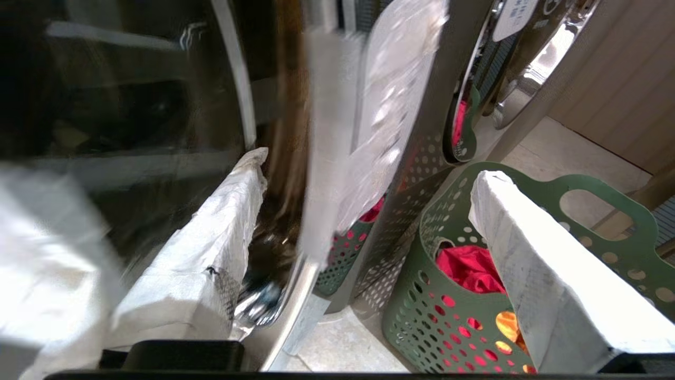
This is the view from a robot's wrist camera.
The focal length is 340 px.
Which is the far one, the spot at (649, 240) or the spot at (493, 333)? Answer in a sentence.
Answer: The farther one is the spot at (649, 240).
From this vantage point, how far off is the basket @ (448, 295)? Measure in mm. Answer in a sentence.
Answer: The basket @ (448, 295) sits about 403 mm away.
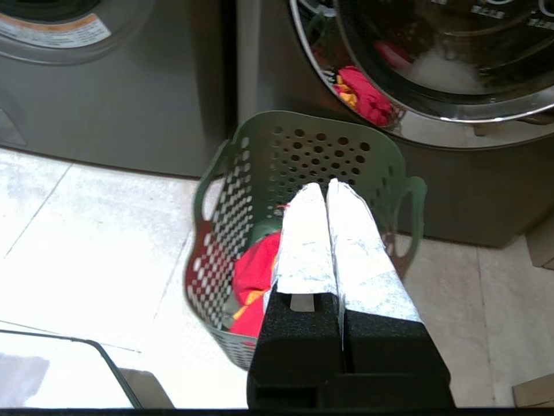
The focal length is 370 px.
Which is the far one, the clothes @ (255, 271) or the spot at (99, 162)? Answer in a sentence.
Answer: The farther one is the spot at (99, 162).
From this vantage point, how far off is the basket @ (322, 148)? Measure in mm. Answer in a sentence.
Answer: The basket @ (322, 148) sits about 671 mm away.
